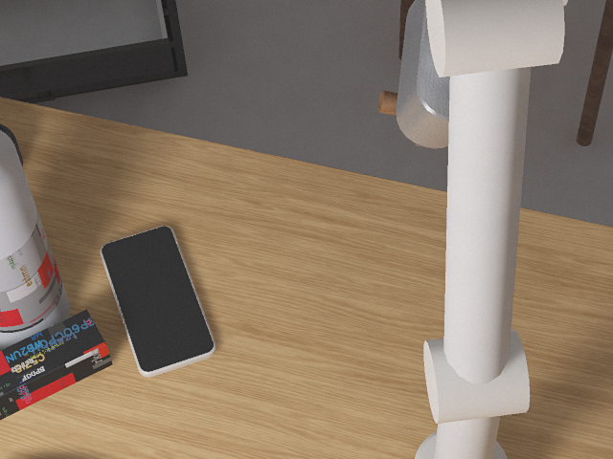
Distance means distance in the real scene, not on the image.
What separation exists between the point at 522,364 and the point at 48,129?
63.1 centimetres

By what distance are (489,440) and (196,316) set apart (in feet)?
1.08

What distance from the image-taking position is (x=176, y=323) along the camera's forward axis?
124.2 cm

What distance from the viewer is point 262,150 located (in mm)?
2462

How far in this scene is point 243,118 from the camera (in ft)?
8.22

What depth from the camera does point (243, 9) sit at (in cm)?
266.3

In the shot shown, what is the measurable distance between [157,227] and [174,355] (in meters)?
0.14

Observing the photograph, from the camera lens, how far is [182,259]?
1.28 m

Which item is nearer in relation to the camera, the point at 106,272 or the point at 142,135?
the point at 106,272

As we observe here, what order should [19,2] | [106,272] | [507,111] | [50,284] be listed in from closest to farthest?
[507,111] → [50,284] → [106,272] → [19,2]

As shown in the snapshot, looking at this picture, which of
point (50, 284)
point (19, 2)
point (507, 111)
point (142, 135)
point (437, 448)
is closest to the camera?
point (507, 111)

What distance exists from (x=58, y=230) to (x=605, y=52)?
1.21m

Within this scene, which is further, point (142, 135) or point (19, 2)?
point (19, 2)

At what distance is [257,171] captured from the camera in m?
1.35

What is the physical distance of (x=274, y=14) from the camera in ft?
8.70

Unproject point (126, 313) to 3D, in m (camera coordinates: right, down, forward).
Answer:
(-0.167, 0.078, 1.250)

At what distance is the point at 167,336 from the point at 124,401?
72mm

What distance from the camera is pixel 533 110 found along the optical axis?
8.181ft

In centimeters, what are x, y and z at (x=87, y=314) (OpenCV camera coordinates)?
(-19.8, 7.7, 121.6)

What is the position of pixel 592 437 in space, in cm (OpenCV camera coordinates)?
(24.9, 18.2, 117.3)

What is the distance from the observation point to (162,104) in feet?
8.31

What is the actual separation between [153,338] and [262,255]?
136mm
